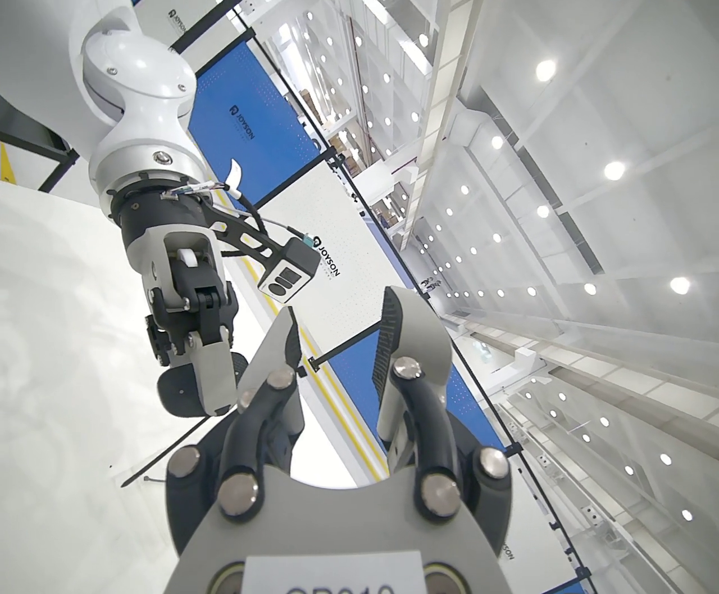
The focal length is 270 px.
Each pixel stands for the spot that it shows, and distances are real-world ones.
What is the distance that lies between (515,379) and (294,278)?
4.555m

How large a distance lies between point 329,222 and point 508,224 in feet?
9.895

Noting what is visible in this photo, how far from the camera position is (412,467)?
0.211 ft

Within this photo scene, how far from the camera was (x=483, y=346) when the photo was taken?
4704 millimetres

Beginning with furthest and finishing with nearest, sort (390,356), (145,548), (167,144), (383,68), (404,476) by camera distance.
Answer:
(383,68) → (145,548) → (167,144) → (390,356) → (404,476)

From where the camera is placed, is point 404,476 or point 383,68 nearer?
point 404,476

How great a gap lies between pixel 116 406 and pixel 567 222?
3.604m

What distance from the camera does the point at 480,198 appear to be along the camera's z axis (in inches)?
146.90

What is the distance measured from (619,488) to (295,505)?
611.8 cm

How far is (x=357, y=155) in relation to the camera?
174.45 inches

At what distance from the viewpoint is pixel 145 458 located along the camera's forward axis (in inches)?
11.40

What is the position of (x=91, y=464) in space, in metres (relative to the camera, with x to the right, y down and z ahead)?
(-0.246, 0.173, 0.240)

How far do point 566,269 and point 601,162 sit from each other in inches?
52.67

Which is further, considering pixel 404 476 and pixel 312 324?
pixel 312 324

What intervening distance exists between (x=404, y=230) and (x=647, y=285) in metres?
3.113

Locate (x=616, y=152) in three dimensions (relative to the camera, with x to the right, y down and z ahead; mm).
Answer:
(2026, -987, 1981)

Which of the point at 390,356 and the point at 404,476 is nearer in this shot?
the point at 404,476

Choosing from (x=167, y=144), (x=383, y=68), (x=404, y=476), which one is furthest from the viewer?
(x=383, y=68)

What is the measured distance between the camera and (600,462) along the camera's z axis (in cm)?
394.3

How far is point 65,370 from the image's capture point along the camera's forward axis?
26.5cm

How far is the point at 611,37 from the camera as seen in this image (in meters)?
1.580

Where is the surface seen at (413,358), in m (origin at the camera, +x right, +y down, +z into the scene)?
(0.019, 0.024, 0.088)

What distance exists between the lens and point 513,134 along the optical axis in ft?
9.166
